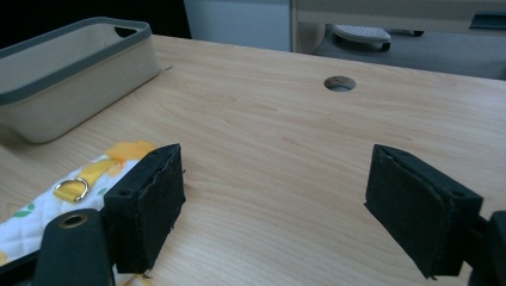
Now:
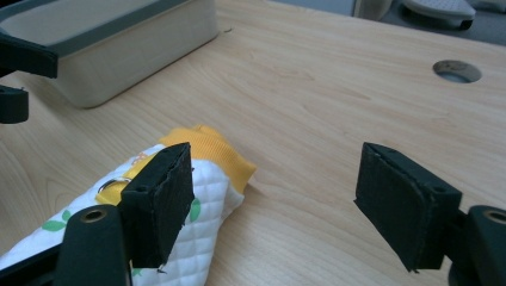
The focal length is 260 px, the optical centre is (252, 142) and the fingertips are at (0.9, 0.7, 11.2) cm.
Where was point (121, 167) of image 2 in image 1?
[72, 172]
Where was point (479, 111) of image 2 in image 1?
[352, 110]
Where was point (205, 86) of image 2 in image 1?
[149, 114]
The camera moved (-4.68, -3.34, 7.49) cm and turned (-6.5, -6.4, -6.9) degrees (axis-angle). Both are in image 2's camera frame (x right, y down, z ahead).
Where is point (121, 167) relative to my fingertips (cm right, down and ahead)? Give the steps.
Same point in image 1: (72, 172)
Lens distortion: small
With the camera's turn undone = (72, 172) rotated by (6.5, 6.4, 6.9) degrees = (112, 123)
Parallax in y = 123 - 167 = -44 px
Pixels from centre = 123 - 142 = -19 px
Depth = (focal length · move down - pixels from centre · move ahead) / parallax = (260 · (-3.34) - (-19) · 7.49) / (-44) = (-868.4 - (-142.31)) / (-44) = -726.09 / (-44) = 16.5 cm
Right of the camera = (x - centre x) · depth / focal length = (121 - 252) · 16.5 / 260 = -8.3 cm
Down from the camera = (y - centre y) · depth / focal length = (167 - 142) · 16.5 / 260 = 1.6 cm
From the fingertips = (right, down, depth) - fingertips = (-8.3, 1.6, 16.5) - (0.9, 0.7, 11.2) = (-9.2, 0.9, 5.3) cm
Would the fingertips close on that exact spot? no
